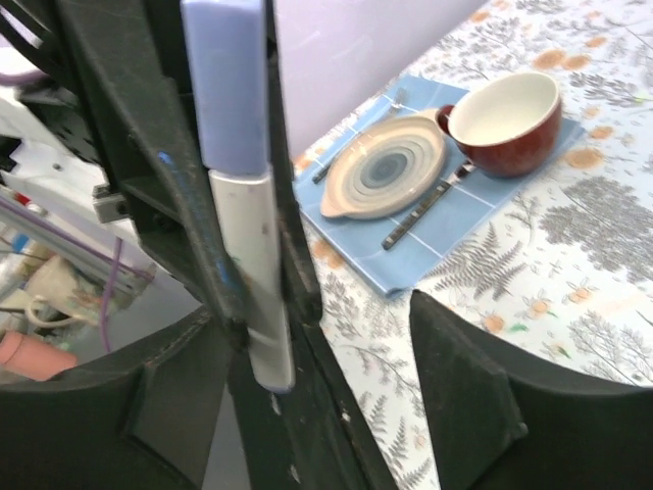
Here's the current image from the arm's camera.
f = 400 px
**First claim: the dark-handled utensil at pixel column 463, row 170 is not nearer the camera than the white pen at pixel column 222, row 30. Second claim: the white pen at pixel column 222, row 30 is not nearer the camera than the dark-handled utensil at pixel column 463, row 170. Which is accurate, the second claim or the first claim?**
The first claim

**A curtain drawn sideways across the camera's view hides the white pen at pixel column 222, row 30 sooner than the dark-handled utensil at pixel column 463, row 170. Was it drawn from the right or left?**
Left

**Does the dark-handled utensil at pixel column 463, row 170 fail to be nearer the lens than the white pen at pixel column 222, row 30?**
Yes

**Which side of the dark-handled utensil at pixel column 463, row 170, left or right in the camera view, faces away from the white pen at pixel column 222, row 30?**
Right

